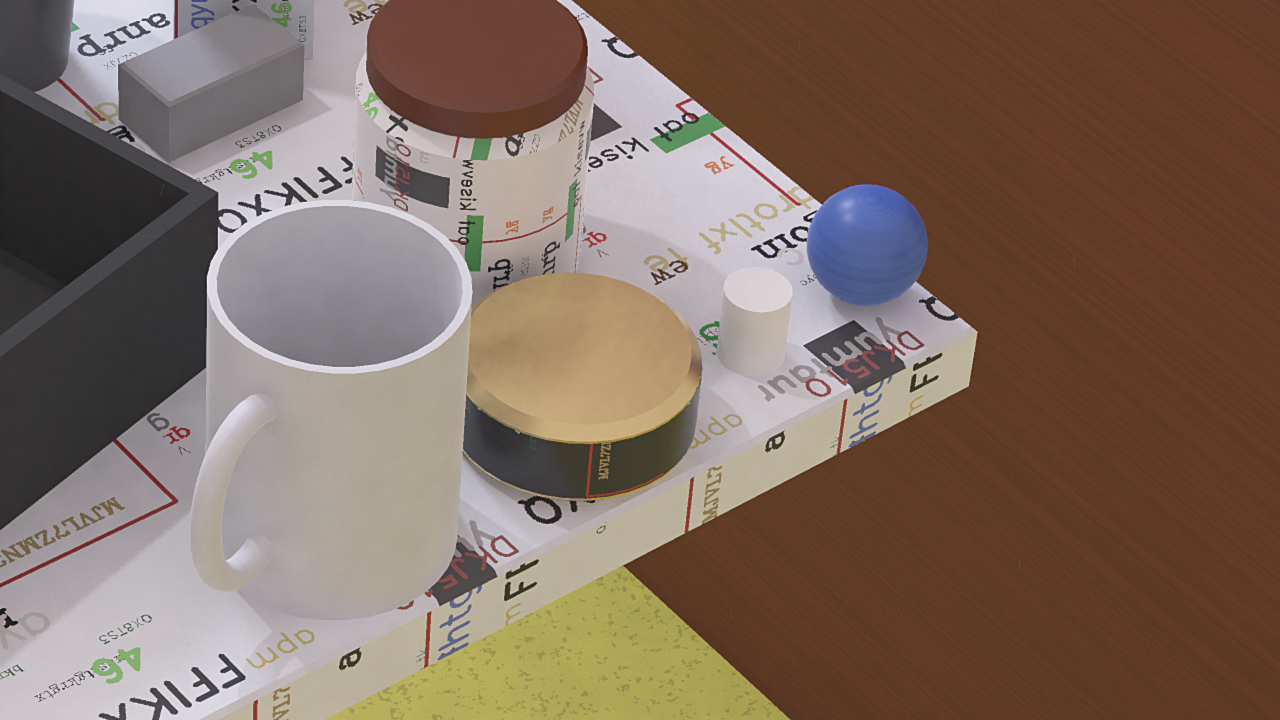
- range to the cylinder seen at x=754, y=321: 1.5 m
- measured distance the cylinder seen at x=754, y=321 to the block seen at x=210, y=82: 0.2 m
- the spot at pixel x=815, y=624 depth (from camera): 2.2 m
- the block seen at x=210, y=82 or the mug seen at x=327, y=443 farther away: the block
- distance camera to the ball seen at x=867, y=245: 1.5 m
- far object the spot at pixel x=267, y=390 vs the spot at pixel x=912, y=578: the spot at pixel x=912, y=578
